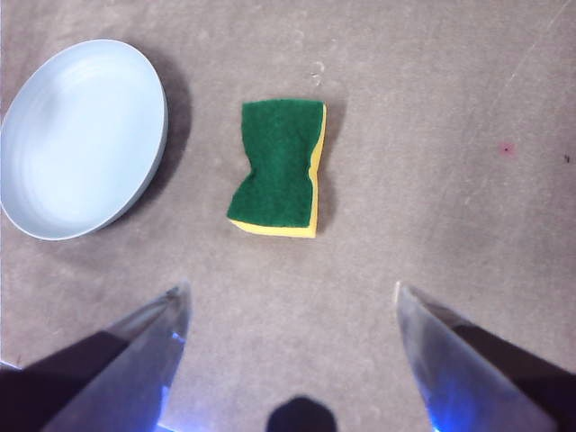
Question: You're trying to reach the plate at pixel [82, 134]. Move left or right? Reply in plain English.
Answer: Left, as far as I can tell.

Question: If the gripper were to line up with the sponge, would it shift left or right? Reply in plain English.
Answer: Left, no doubt.

